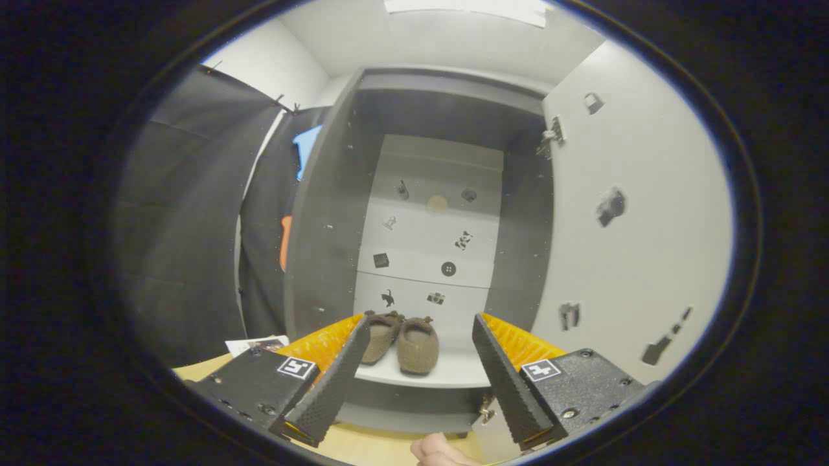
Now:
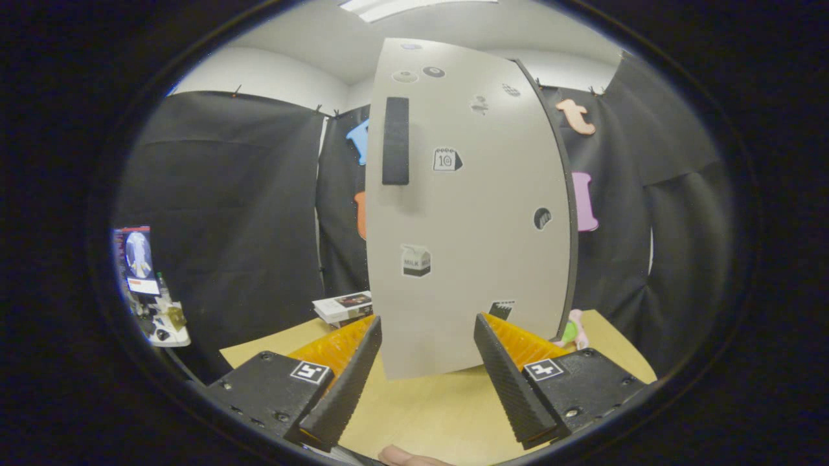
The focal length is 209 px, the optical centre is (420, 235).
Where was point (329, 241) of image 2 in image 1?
[248, 263]
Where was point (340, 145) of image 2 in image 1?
[285, 148]
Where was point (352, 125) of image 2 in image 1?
[305, 126]
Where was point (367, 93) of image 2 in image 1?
[341, 92]
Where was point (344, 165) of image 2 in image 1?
[282, 174]
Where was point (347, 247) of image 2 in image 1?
[265, 274]
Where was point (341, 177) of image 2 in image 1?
[274, 188]
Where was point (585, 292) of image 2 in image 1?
hidden
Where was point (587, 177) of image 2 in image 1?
hidden
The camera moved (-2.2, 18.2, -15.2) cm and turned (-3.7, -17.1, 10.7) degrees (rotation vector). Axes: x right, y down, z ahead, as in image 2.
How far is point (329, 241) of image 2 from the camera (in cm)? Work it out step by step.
Match in image 1: (248, 263)
Lens distortion: too large to triangulate
Depth ≈ 107.9 cm
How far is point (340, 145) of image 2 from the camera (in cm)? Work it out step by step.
Match in image 1: (285, 148)
Lens distortion: too large to triangulate
Depth ≈ 108.5 cm
